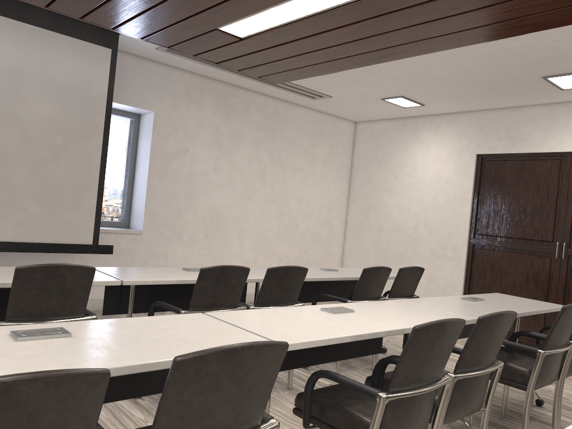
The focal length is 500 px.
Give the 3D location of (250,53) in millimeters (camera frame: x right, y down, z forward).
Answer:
(-269, -1223, 3754)

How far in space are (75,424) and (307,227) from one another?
6.67 m

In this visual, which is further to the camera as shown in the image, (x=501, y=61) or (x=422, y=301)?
(x=501, y=61)

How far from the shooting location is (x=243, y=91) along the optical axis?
22.0ft

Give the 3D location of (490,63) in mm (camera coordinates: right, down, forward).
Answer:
(1973, -1457, 4787)

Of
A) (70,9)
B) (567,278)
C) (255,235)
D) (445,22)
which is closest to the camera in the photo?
(445,22)

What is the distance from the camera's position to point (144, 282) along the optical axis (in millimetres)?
3134

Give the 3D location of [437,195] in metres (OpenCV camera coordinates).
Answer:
(2.14, -0.27, 7.01)

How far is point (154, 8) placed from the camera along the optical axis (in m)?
3.04

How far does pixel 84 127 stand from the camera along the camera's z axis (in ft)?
15.5

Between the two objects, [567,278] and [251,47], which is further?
[567,278]

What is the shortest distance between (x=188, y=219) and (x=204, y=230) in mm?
274

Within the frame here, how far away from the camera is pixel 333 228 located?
26.4 ft

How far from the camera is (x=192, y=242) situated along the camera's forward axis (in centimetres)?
634

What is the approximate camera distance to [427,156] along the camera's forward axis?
7.18m

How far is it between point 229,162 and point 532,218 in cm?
388

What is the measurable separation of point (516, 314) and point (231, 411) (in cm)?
166

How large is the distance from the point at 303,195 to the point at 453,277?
8.07ft

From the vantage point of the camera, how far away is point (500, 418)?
347cm

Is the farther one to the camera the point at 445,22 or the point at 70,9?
the point at 70,9

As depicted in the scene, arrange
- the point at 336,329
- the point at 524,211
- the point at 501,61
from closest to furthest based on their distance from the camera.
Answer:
the point at 336,329 → the point at 501,61 → the point at 524,211

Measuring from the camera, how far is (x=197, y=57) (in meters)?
3.97

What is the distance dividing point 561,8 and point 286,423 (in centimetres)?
278
